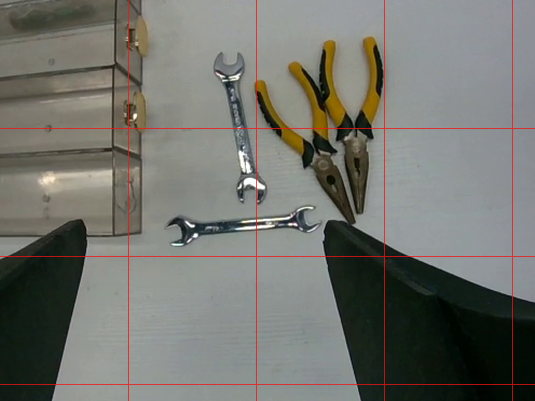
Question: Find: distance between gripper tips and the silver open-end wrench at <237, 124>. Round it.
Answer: approx. 28 cm

